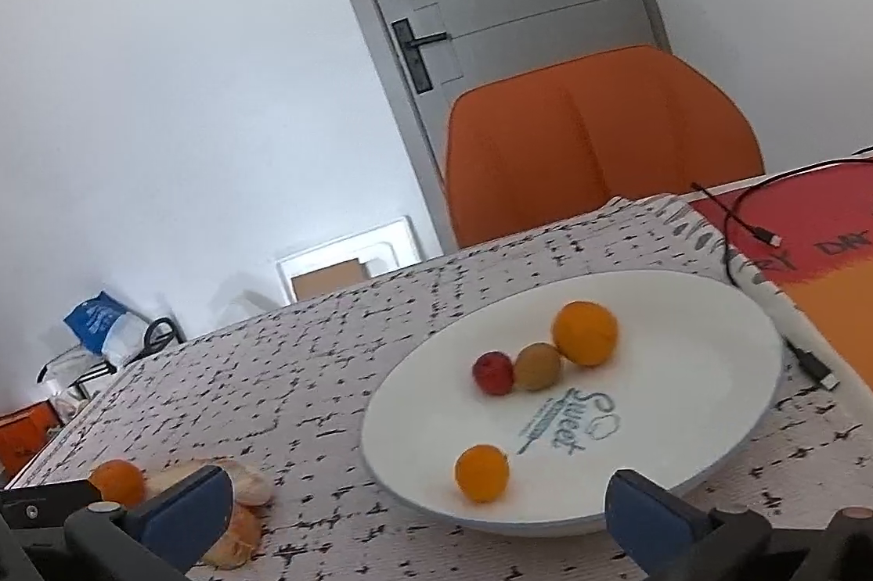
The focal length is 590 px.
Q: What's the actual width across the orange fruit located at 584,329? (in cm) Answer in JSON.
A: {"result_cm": 4}
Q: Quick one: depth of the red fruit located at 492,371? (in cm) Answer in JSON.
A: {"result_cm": 32}
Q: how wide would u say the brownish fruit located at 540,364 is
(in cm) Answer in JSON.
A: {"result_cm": 3}
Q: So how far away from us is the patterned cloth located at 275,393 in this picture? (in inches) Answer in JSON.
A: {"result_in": 17}
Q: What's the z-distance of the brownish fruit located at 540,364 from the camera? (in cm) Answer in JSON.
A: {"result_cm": 31}
